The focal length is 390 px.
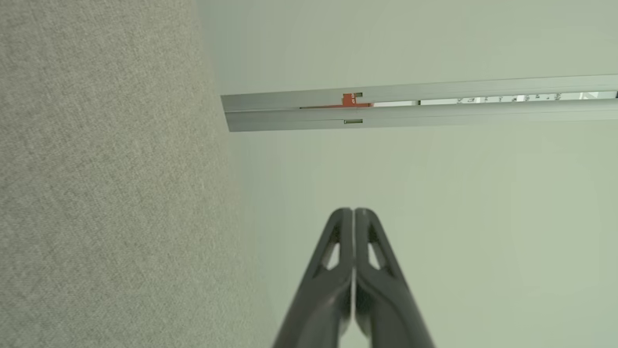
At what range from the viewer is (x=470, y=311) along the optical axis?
2.986 ft

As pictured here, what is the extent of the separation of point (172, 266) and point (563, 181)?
2.523 feet

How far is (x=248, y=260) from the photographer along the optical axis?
0.426 m

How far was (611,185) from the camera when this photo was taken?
0.716m

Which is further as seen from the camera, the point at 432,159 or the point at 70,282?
the point at 432,159

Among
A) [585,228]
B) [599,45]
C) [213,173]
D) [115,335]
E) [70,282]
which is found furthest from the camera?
[585,228]

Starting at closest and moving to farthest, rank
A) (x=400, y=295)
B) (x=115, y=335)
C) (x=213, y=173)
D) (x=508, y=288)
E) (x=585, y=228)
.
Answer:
(x=400, y=295), (x=115, y=335), (x=213, y=173), (x=585, y=228), (x=508, y=288)

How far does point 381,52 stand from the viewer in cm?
65.4

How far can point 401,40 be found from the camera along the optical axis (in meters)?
0.640

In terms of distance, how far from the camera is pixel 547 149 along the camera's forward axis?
0.703 m

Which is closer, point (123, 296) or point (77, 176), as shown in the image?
point (77, 176)

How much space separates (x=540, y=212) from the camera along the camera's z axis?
765 mm

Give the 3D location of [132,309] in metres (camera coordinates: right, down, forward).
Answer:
(-0.105, 0.081, 0.230)

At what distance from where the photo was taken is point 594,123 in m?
0.669

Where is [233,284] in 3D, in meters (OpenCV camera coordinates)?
(-0.075, 0.110, 0.380)

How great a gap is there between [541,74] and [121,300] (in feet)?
2.311

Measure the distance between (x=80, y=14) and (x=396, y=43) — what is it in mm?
530

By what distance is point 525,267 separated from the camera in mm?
834

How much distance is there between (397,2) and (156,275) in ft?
1.821

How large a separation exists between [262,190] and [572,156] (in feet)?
2.065

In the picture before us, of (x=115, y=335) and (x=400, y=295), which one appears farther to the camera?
(x=115, y=335)

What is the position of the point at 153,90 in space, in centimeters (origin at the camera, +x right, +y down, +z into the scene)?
(-10.5, -5.7, 27.0)

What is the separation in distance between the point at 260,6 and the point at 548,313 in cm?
96.1
